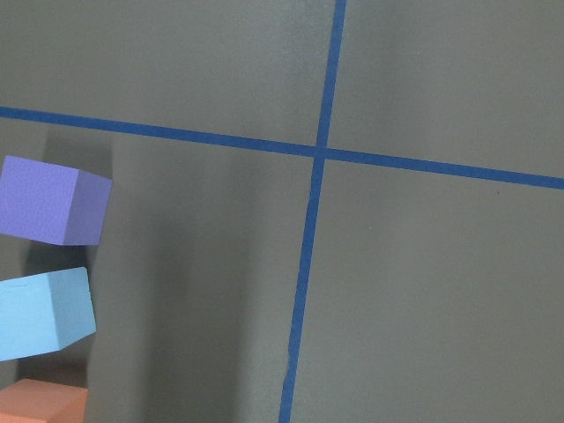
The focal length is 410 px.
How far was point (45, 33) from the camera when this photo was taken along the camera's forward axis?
0.382m

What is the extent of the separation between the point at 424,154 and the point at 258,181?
15.4 centimetres

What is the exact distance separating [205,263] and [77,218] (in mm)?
112

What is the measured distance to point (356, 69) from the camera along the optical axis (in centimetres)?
37.8

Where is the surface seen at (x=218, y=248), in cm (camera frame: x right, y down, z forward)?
(-5.8, 3.4, 37.0)

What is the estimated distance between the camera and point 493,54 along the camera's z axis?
1.239ft

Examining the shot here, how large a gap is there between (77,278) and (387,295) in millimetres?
271

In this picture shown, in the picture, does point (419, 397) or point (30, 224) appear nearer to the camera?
point (30, 224)

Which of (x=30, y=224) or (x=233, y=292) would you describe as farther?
(x=233, y=292)

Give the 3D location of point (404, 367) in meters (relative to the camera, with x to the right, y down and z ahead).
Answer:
(0.108, 0.140, 0.363)

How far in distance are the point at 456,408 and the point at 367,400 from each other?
0.079 meters

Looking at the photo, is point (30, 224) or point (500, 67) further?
point (500, 67)

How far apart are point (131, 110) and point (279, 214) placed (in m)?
0.168

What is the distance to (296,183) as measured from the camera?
37.3 cm

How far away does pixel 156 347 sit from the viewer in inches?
14.38

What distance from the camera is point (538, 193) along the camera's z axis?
370 millimetres

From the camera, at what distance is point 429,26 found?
380 millimetres

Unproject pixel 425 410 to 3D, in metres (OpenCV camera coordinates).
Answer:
(0.126, 0.177, 0.360)

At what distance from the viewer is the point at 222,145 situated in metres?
0.375

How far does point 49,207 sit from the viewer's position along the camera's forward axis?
12.36 inches

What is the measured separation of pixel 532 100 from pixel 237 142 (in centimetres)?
27.5
